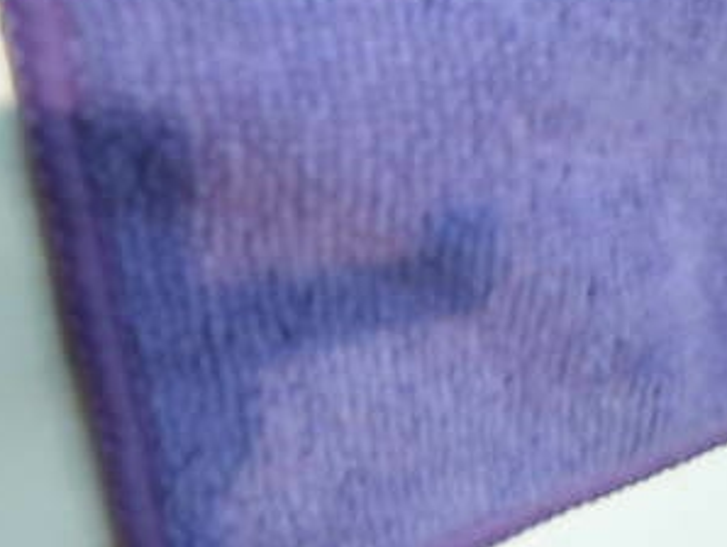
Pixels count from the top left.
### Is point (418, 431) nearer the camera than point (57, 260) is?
Nope.

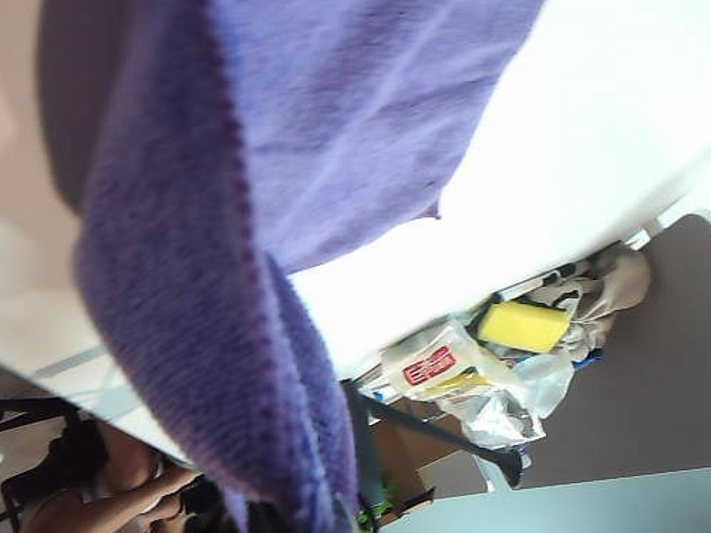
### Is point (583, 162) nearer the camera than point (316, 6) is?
Nope.

